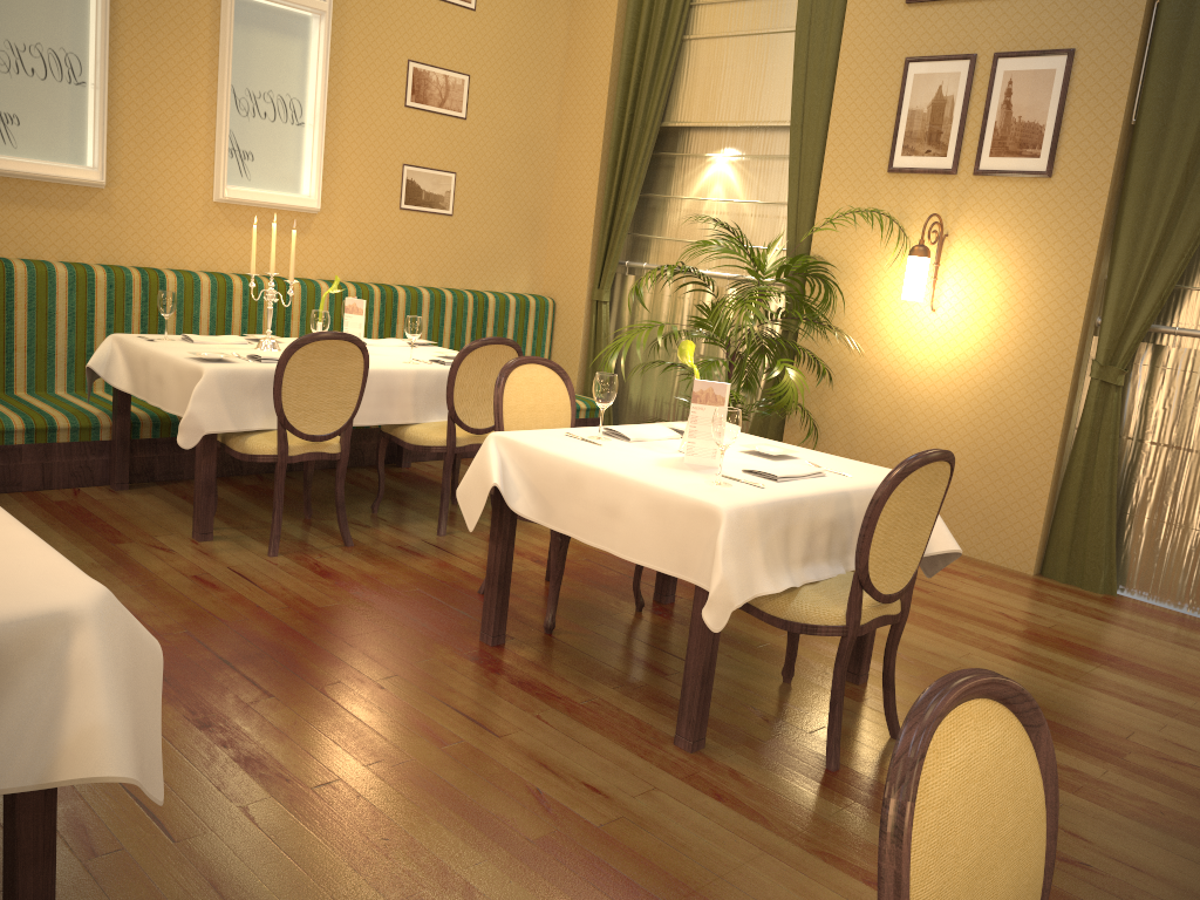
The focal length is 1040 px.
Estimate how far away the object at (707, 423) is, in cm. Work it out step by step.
Edges: (712, 381), (700, 464)
True size ≈ 27.2 cm
Size in pixels = √((712 − 700)² + (464 − 381)²) = 84 px
Distance from the camera = focal length × true size ÷ size in pixels = 1040 × 27.2 ÷ 84 = 336.8 cm
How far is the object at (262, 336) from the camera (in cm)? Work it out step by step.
Edges: (244, 339), (288, 339)
True size ≈ 22.4 cm
Size in pixels = 288 − 244 = 44 px
Distance from the camera = focal length × true size ÷ size in pixels = 1040 × 22.4 ÷ 44 = 529.5 cm
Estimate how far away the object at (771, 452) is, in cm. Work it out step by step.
Edges: (740, 449), (795, 456)
True size ≈ 19.5 cm
Size in pixels = √((795 − 740)² + (456 − 449)²) = 55 px
Distance from the camera = focal length × true size ÷ size in pixels = 1040 × 19.5 ÷ 55 = 368.7 cm
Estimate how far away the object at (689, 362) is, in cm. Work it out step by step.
Edges: (680, 341), (685, 449)
True size ≈ 37.2 cm
Size in pixels = √((685 − 680)² + (449 − 341)²) = 108 px
Distance from the camera = focal length × true size ÷ size in pixels = 1040 × 37.2 ÷ 108 = 358.2 cm
